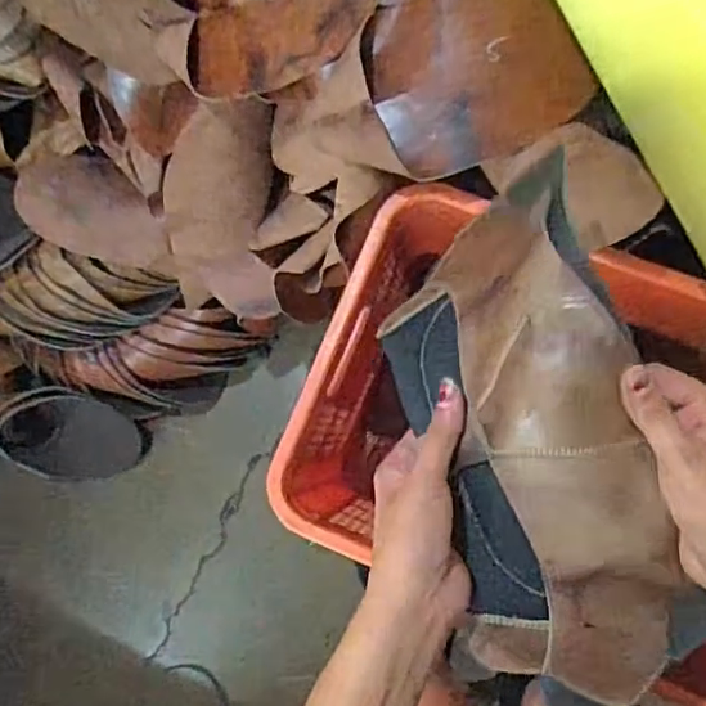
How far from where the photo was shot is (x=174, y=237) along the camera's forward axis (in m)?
0.878

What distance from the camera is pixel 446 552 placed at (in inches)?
15.21

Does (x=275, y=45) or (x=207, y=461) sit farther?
(x=207, y=461)

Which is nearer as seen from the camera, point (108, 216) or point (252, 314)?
point (252, 314)

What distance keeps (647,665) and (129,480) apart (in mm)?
1069

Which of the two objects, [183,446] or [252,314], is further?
[183,446]

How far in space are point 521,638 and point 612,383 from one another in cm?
15.9

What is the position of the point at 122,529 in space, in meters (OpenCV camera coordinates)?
(-0.422, 0.324, 1.307)

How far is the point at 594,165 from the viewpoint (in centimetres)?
59.8

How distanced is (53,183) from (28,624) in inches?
31.61

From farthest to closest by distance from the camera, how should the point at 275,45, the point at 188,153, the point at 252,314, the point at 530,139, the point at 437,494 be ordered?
the point at 252,314, the point at 188,153, the point at 275,45, the point at 530,139, the point at 437,494

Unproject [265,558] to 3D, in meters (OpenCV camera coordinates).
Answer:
(-0.159, 0.376, 1.291)

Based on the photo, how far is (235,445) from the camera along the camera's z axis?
1284 millimetres

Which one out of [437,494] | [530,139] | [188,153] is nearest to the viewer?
[437,494]

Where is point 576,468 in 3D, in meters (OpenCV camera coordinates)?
(0.120, 0.062, 0.381)

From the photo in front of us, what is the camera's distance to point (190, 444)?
1289mm

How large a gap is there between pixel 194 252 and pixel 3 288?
1.256 ft

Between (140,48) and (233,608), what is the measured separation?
91.3 cm

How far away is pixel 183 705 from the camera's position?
1.248m

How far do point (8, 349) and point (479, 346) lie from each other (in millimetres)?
1056

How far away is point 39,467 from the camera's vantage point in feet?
4.296

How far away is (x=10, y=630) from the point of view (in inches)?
51.00

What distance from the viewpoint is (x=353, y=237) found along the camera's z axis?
69.8cm
